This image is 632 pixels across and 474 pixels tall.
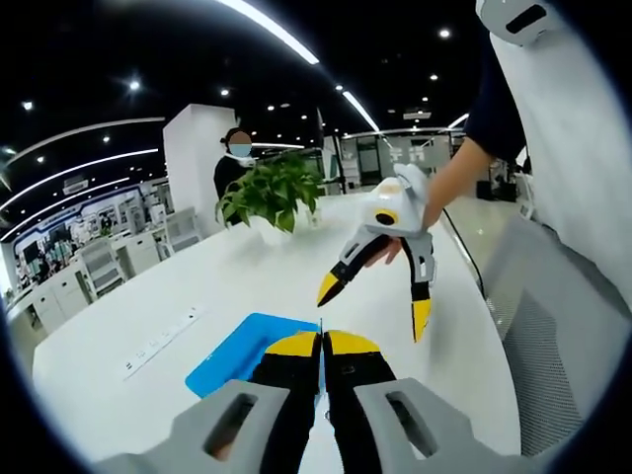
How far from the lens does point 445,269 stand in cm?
42.0

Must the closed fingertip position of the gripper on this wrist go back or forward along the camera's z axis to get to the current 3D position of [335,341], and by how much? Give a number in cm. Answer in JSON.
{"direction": "back", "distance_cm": 2.0}

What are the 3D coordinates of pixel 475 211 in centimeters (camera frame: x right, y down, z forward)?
(328.0, -54.9, 350.6)

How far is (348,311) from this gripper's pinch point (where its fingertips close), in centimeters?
25.7

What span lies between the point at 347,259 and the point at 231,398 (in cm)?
24.3

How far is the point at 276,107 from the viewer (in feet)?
12.347

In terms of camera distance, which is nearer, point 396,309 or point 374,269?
point 396,309

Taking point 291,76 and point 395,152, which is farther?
point 395,152

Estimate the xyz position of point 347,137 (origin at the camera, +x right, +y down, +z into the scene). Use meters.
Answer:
(0.758, -2.849, 5.435)

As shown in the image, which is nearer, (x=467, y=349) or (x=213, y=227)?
(x=467, y=349)

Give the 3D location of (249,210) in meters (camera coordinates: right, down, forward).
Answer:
(-0.242, -0.092, 0.678)

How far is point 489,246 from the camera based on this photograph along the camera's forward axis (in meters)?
2.127

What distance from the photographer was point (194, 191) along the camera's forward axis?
269.7cm

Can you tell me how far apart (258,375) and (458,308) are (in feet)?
1.175

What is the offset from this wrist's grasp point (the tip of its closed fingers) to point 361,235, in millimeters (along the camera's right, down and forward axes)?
(53, -62, 167)

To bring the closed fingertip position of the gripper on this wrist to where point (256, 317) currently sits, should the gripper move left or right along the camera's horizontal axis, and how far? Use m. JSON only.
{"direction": "left", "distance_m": 0.103}

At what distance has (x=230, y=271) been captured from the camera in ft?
1.968

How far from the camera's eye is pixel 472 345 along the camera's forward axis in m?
0.210

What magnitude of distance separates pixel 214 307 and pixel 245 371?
0.219 meters

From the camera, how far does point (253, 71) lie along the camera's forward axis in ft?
7.714

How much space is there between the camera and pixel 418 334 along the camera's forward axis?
0.204 metres

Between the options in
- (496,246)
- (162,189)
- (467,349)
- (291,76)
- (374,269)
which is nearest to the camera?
(467,349)

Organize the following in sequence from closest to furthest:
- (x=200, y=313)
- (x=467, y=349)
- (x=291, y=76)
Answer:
(x=467, y=349) < (x=200, y=313) < (x=291, y=76)

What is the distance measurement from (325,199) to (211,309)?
1388 mm

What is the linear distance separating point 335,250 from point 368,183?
527.4cm

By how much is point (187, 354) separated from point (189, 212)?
2464 millimetres

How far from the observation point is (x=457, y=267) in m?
0.414
